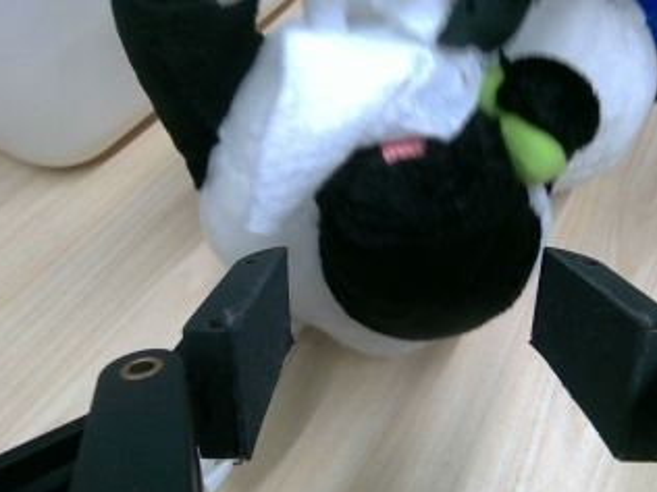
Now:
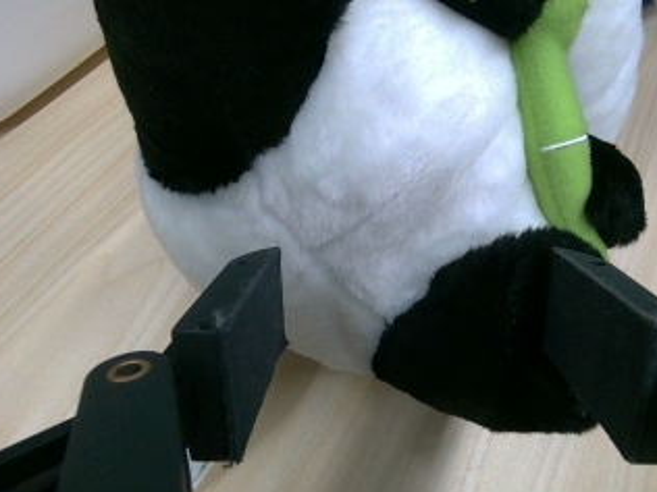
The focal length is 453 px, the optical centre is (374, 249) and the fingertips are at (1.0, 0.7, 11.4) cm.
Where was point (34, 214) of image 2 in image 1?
[125, 235]
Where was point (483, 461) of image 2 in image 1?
[532, 474]
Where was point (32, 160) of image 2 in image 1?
[123, 187]
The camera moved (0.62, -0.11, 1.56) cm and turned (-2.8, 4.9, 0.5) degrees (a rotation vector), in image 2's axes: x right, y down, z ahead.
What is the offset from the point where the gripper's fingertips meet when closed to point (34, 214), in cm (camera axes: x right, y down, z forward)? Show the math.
Match in image 1: (125, 235)
Lens distortion: small
Corrected for the turn = (125, 235) rotated by (2.8, -4.9, -0.5) degrees = (71, 214)
Disparity in x = 71 - 34 = 37 px
Pixels from centre = 71 - 374 = -303 px
Depth = (focal length * move right - pixels from centre * move ahead) / disparity = (453 * 0.62 - (-303) * 1.56) / 37 = (280.86 - (-472.68)) / 37 = 753.54 / 37 = 20.4 cm
Right of the camera ~ -15.5 cm
Down from the camera ~ -1.6 cm
From the fingertips = (right, down, depth) - fingertips = (-15.5, -1.6, 20.4) - (1.0, 0.7, 11.4) = (-16.5, -2.3, 9.0) cm
Between the fingers? no
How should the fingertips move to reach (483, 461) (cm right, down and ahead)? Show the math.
Match in image 1: (532, 474)
Lens distortion: small
Corrected for the turn = (532, 474) rotated by (2.8, -4.9, -0.5) degrees = (488, 441)
Disparity in y = 441 - 461 = -20 px
Pixels from centre = 441 - 249 = 192 px
Depth = (focal length * move down - pixels from centre * move ahead) / disparity = (453 * (-0.11) - 192 * 1.56) / (-20) = (-49.83 - 299.52) / (-20) = -349.35 / (-20) = 17.5 cm
Right of the camera = (x - centre x) * depth / focal length = (483 - 374) * 17.5 / 453 = 4.2 cm
Down from the camera = (y - centre y) * depth / focal length = (461 - 249) * 17.5 / 453 = 8.2 cm
From the fingertips = (right, down, depth) - fingertips = (4.2, 8.2, 17.5) - (1.0, 0.7, 11.4) = (3.2, 7.5, 6.1) cm
Between the fingers? no
